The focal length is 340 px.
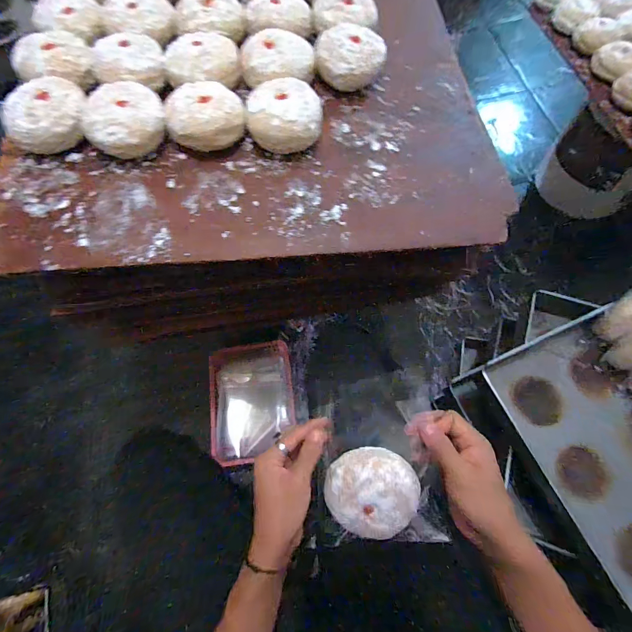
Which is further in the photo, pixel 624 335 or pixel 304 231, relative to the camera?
pixel 624 335

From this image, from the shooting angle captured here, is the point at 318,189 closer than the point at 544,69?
Yes

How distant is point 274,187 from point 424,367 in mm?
688

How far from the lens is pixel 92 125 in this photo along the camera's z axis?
0.362m

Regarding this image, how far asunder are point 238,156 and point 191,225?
0.352 ft

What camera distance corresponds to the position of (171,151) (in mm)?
404

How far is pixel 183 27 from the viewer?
444 mm

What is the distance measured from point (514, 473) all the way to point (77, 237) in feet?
2.314

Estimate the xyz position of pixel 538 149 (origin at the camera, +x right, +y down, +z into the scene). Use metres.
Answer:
(0.746, -0.559, 1.147)

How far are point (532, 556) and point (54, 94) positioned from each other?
0.670m

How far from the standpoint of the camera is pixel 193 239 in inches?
14.31

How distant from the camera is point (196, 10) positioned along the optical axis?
1.455ft

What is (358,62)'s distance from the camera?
411mm

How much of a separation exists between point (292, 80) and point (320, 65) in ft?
0.229

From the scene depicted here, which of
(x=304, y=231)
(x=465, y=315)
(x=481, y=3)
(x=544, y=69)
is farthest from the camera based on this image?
(x=481, y=3)

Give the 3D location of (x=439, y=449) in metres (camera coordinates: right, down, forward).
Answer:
(0.115, 0.124, 0.318)

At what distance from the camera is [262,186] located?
0.388 metres

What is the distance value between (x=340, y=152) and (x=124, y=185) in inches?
9.88

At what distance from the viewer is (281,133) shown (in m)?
0.379

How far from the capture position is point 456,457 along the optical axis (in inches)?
12.32

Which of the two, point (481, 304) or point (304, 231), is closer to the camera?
point (304, 231)

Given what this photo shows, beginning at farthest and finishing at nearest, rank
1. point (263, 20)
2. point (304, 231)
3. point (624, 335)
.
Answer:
point (624, 335) > point (263, 20) > point (304, 231)

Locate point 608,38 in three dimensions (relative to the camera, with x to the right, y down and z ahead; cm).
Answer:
(60.6, -57.5, 70.7)
